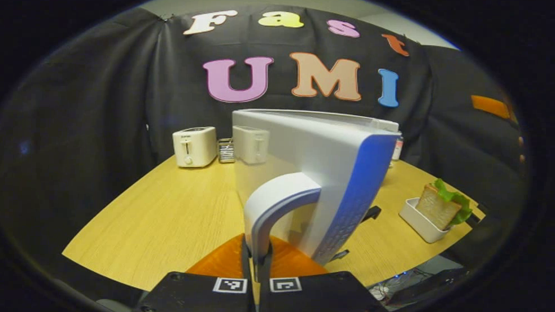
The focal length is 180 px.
- Say the depth of the spot at (198, 113). (in inches) A rough figure will do. Leave out the unit.
= 30
- From this vantage point, how far off is the spot at (319, 152) (inches)? A rough figure will do. Leave out the unit.
= 4
- Work out how far the spot at (214, 293) is from the camera's viewpoint. (in inches) A rough figure will do. Leave out the unit.
= 2
- What's nearer the camera in this picture, the spot at (141, 277) or the spot at (223, 75)?
= spot at (141, 277)
- depth of the spot at (143, 149)
(in inches) A rough figure will do. Leave out the unit.
= 27
- How long would a straight line from the spot at (297, 100) to the spot at (198, 113) be (inches)? A rough figure will do. Leave out the unit.
= 18
